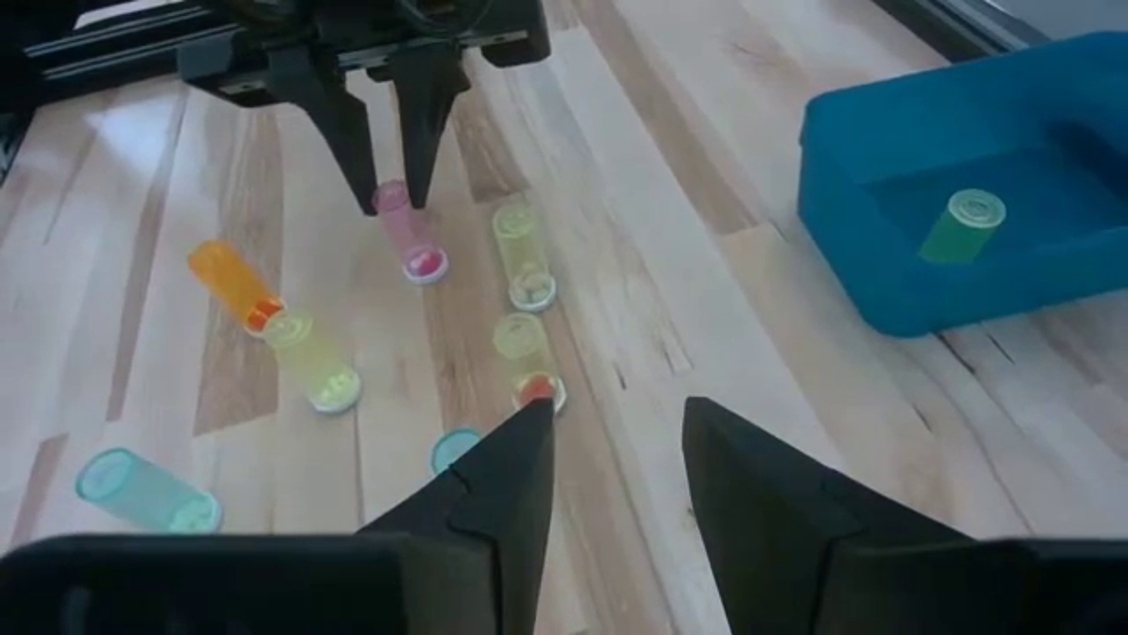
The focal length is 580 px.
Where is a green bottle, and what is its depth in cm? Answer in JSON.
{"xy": [961, 224], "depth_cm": 25.0}
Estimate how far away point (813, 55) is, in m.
0.430
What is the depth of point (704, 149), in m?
0.386
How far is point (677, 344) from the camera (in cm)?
30.2
